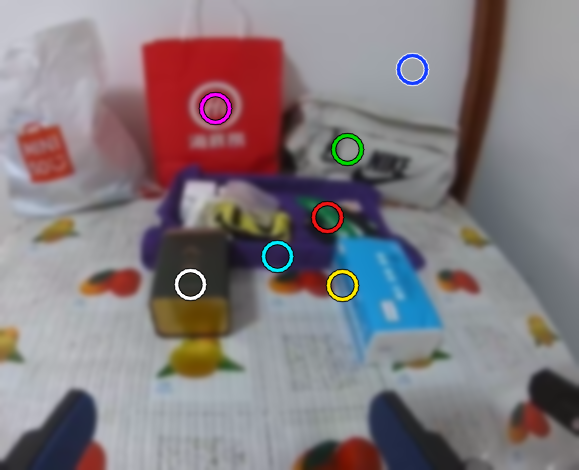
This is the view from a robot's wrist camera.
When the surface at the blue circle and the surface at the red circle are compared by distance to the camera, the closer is the surface at the red circle.
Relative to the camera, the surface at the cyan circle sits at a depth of 0.459 metres.
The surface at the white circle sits 0.337 metres from the camera.
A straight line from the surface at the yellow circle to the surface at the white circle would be 0.188 metres long.
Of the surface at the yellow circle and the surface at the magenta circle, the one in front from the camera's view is the surface at the yellow circle.
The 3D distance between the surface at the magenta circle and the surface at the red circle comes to 0.262 metres.
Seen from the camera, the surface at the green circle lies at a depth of 0.624 metres.
